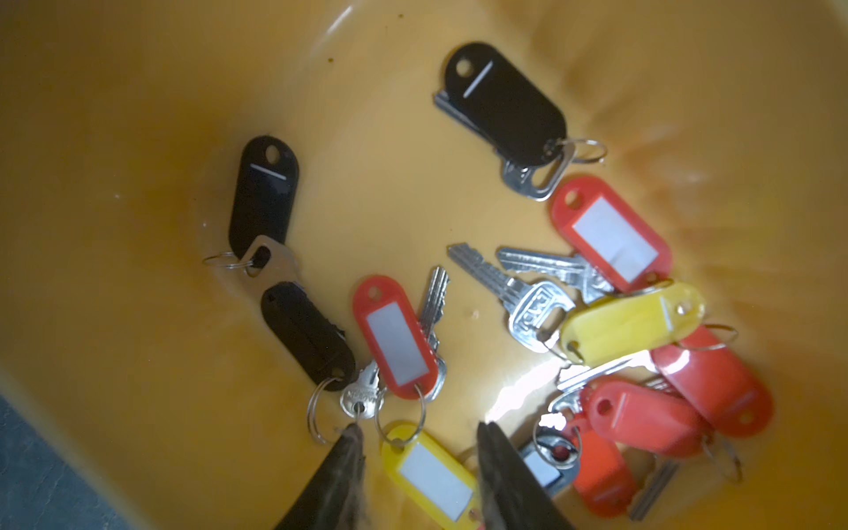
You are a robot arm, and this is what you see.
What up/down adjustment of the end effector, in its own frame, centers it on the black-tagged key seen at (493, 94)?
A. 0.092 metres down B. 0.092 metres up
B
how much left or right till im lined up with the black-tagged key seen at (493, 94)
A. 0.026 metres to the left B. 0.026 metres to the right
B
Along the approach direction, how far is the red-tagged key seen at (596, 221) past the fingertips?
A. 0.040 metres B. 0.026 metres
A
